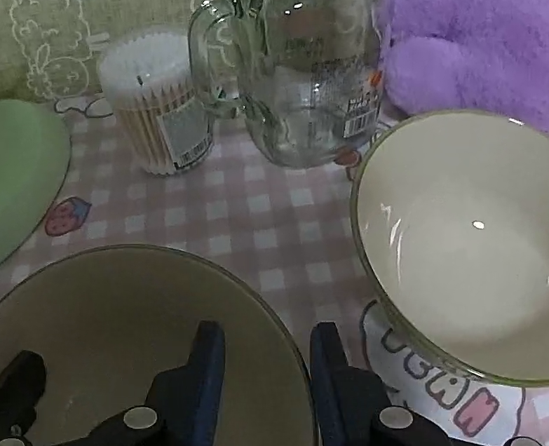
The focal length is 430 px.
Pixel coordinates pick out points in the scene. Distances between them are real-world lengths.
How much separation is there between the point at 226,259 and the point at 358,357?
0.275 ft

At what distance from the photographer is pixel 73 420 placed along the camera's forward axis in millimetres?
146

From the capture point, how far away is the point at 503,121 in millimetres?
179

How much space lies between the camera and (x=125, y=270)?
0.146 m

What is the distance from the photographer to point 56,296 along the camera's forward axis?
144 mm

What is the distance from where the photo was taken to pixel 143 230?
237 mm

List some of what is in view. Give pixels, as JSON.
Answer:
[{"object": "glass jar", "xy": [308, 54]}]

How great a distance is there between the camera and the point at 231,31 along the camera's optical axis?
0.197 metres

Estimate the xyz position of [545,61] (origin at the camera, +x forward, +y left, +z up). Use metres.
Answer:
(0.215, -0.167, 0.100)

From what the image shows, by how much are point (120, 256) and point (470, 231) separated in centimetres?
15.8

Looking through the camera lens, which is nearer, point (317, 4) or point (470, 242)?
point (317, 4)

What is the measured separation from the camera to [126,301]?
15.0 cm

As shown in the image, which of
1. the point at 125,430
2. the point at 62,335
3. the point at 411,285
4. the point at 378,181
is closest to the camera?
the point at 125,430

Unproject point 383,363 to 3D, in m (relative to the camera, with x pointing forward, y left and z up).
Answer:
(0.188, -0.050, -0.065)

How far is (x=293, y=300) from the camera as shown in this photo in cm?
20.9

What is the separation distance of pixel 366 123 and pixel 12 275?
0.226m

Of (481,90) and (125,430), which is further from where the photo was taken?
(481,90)

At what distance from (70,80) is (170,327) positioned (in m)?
0.258
